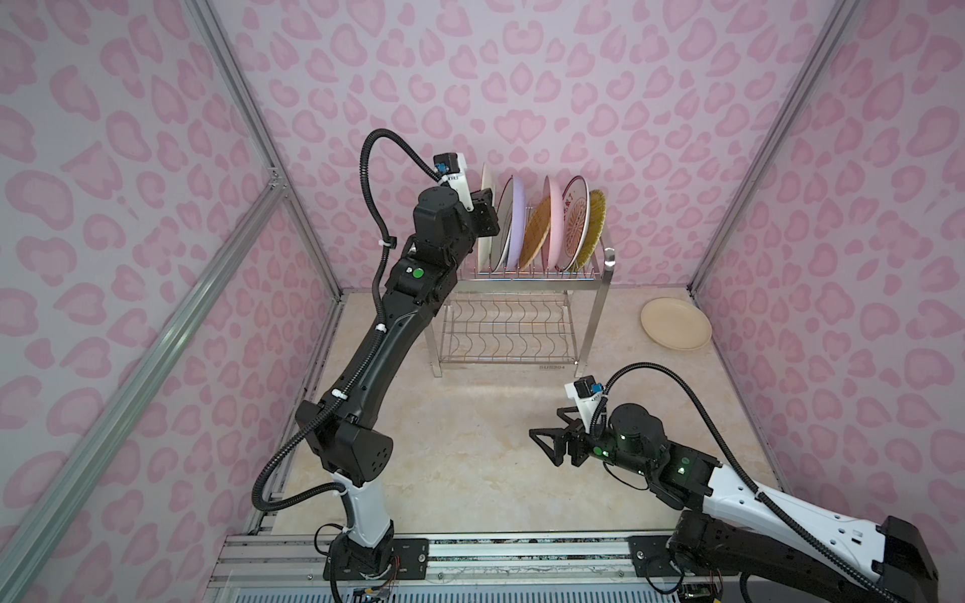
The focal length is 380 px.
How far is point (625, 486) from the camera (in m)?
0.641
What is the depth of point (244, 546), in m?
0.779
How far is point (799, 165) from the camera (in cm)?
84.5
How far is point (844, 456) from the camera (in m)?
0.752
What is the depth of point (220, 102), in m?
0.767
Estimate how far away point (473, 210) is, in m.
0.619
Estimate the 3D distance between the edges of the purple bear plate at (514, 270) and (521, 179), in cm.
17.3
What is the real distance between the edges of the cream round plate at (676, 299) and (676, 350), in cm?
19.5
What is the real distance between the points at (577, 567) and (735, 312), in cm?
80.4
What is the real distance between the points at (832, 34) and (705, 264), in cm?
58.5
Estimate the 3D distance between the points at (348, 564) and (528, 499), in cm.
38.3
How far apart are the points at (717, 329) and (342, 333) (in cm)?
114.9
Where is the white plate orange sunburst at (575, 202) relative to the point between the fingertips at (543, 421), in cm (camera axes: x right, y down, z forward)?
8.0, -45.7, 8.8
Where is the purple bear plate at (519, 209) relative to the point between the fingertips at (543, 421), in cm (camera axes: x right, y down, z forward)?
-4.9, -40.5, -3.5
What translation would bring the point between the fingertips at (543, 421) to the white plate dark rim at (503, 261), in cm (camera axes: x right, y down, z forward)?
-7.7, -31.5, 0.6
